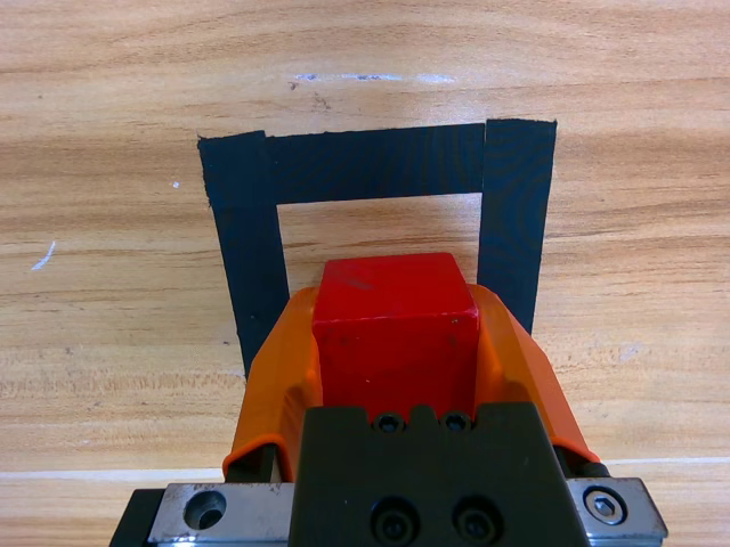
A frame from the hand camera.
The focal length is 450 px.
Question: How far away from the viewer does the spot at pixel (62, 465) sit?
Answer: about 7.3 inches

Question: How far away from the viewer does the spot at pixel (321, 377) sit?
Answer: about 4.5 inches

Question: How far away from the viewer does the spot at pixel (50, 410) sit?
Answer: about 6.8 inches

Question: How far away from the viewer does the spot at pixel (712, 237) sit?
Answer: about 5.5 inches

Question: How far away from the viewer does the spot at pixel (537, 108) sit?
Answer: about 4.9 inches

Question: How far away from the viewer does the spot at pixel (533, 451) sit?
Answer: about 2.8 inches

